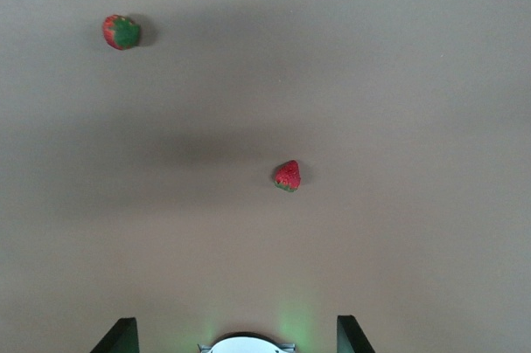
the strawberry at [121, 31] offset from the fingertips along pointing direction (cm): 18
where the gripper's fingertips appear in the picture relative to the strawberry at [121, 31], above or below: below
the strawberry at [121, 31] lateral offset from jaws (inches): left: 5
